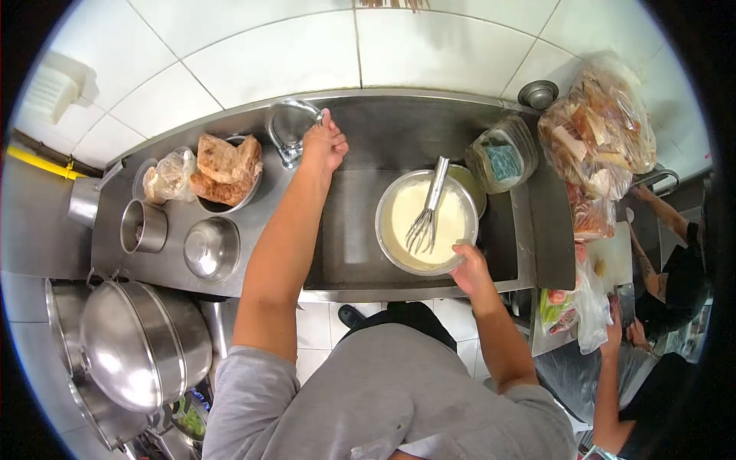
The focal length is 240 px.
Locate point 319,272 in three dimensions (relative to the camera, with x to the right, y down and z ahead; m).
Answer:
(-0.123, 0.120, 0.701)

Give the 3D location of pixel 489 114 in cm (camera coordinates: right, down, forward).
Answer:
(28.4, -26.1, 41.4)

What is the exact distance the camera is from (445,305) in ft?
3.924

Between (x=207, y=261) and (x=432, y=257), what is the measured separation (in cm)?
48.4

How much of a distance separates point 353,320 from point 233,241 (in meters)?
0.909

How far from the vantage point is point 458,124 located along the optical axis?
48.2cm

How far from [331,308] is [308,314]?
138 mm

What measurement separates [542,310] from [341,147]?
22.80 inches

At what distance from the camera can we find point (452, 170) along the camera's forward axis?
637mm

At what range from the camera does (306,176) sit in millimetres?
324

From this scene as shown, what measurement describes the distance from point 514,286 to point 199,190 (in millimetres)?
754

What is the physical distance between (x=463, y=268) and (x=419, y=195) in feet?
0.545

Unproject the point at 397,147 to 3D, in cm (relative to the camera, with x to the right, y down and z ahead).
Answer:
(10.3, -23.4, 61.4)

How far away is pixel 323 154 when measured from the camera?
0.343m

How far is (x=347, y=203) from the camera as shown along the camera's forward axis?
2.415 ft

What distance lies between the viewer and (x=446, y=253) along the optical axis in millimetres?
435

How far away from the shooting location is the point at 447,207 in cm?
44.8

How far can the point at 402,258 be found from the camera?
0.442m
